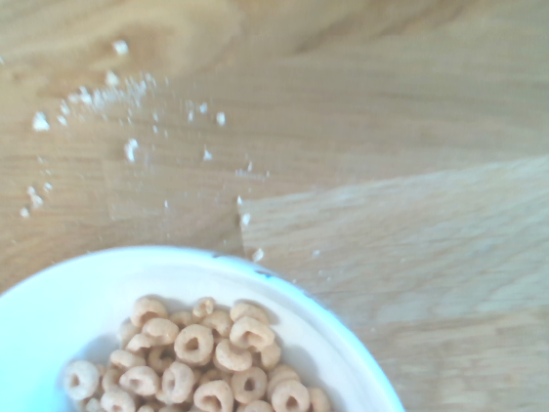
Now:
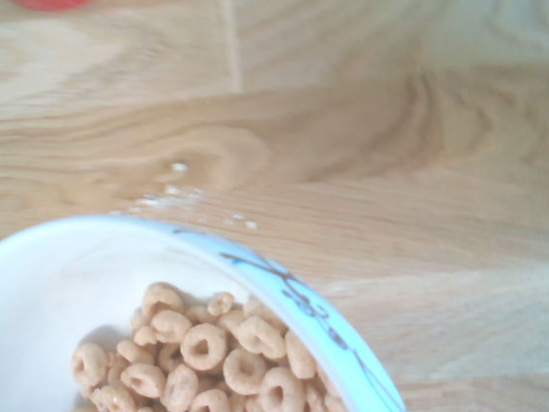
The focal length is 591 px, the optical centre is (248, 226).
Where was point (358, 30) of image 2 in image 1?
out of view
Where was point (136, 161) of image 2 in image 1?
[66, 46]
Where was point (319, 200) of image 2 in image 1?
[313, 77]
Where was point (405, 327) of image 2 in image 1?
[441, 243]
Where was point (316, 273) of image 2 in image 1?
[313, 178]
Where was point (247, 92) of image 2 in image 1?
out of view
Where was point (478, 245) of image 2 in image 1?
[541, 121]
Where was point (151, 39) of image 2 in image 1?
out of view
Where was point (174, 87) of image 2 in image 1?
out of view
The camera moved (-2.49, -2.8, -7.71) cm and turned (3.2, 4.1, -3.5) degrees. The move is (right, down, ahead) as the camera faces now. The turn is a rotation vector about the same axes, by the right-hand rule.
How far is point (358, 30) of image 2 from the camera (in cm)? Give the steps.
In image 1: out of view, so can't triangulate
Estimated depth ≈ 30.1 cm
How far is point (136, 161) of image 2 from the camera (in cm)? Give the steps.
In image 1: (66, 46)
Lens distortion: small
Corrected for the turn = (66, 46) rotated by (-3.2, -4.1, 3.5) degrees = (32, 66)
Shift in x = 32 - 136 = -104 px
Pixels from centre = 32 - 248 = -216 px
Depth = (focal length · move right - pixels from centre · move ahead) / shift = (591 · (-2.49) - (-216) · (-7.71)) / (-104) = (-1471.59 - 1665.36) / (-104) = -3136.95 / (-104) = 30.2 cm
